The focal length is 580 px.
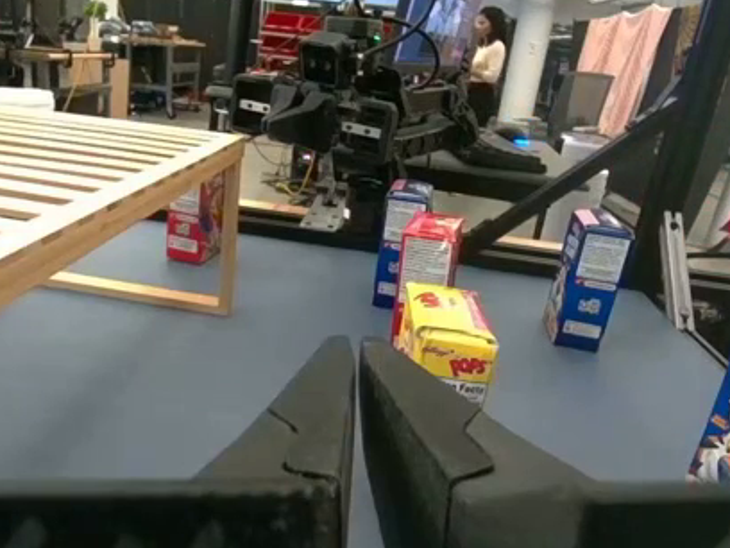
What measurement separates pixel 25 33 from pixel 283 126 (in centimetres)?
429.2

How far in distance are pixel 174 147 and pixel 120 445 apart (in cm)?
20.7

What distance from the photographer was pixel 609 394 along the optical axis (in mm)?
505

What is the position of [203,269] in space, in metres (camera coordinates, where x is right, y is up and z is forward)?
(-0.181, 0.005, 0.630)

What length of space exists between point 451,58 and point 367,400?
132.2 centimetres

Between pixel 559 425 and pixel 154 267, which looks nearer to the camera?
pixel 559 425

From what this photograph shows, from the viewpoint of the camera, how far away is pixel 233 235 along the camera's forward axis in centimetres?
51.6

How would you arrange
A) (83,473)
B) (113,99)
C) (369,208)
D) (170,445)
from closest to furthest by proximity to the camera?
(83,473) < (170,445) < (369,208) < (113,99)

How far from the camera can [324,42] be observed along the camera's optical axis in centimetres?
57.6

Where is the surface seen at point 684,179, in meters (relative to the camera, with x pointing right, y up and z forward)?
(0.374, 0.112, 0.721)

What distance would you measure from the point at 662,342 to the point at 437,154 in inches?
25.04

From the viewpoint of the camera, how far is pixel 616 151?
0.715 m

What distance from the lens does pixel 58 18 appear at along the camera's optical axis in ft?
13.826

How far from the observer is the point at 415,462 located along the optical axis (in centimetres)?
7.0

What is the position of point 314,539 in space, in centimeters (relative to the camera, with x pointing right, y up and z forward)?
(-0.3, -1.7, 3.6)

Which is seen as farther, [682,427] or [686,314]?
[686,314]

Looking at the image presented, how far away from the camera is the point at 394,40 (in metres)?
0.656

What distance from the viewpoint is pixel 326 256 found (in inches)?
28.55

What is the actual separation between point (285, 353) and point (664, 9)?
5219 millimetres

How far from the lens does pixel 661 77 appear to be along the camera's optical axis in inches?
182.47

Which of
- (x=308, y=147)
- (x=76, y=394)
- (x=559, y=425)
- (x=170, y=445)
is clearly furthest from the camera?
(x=308, y=147)

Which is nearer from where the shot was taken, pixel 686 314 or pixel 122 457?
pixel 122 457

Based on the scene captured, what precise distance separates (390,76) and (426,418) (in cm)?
65.2
